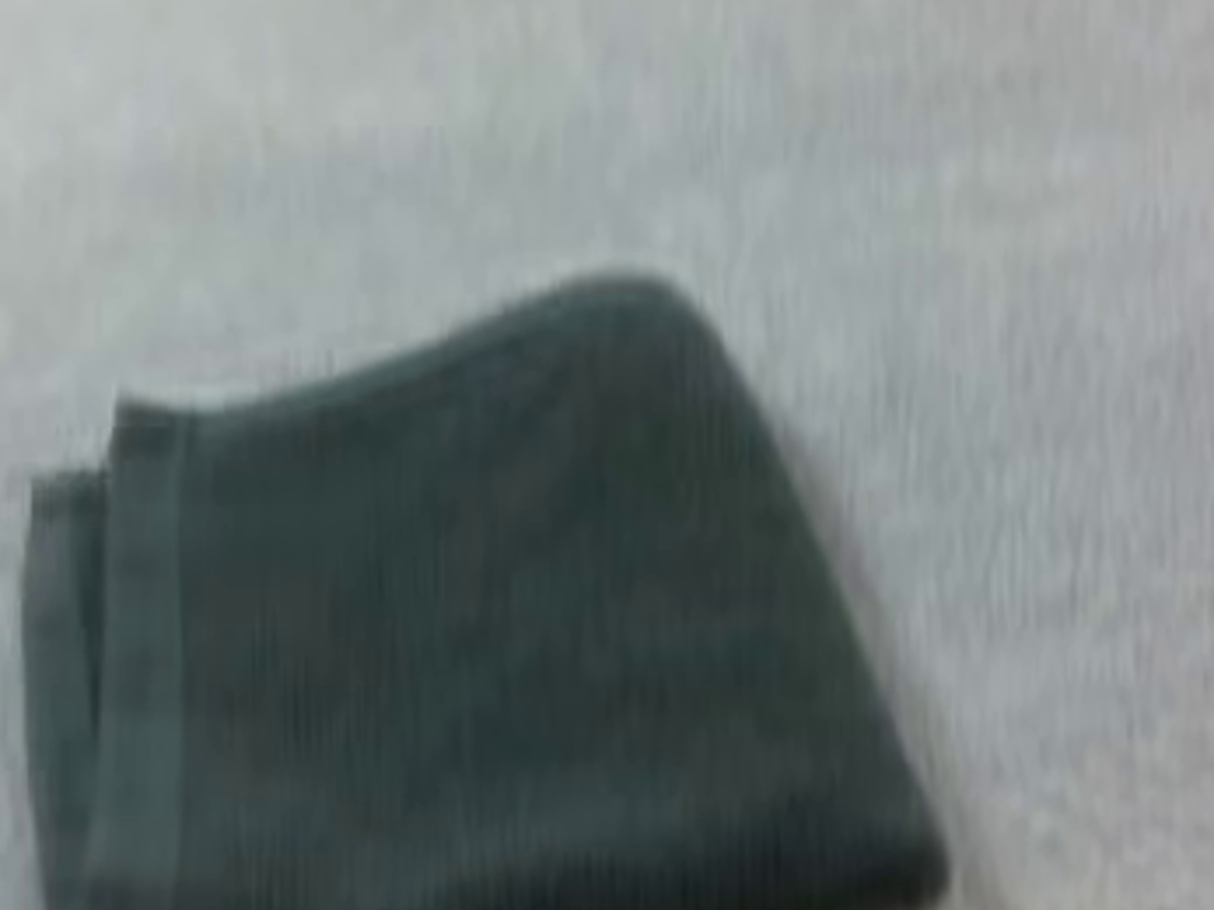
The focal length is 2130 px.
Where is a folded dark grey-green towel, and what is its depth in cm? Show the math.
Location: (467, 698)
Endpoints: (25, 721), (835, 577)
Size in the image = sqrt((835 - 25)^2 + (721 - 577)^2) = 823 px
True size: about 14.0 cm
Distance from the camera = focal length * true size / size in the image = 2130 * 14.0 / 823 = 36.2 cm
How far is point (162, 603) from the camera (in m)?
0.369
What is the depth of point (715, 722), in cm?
33.5
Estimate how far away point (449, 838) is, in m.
0.326
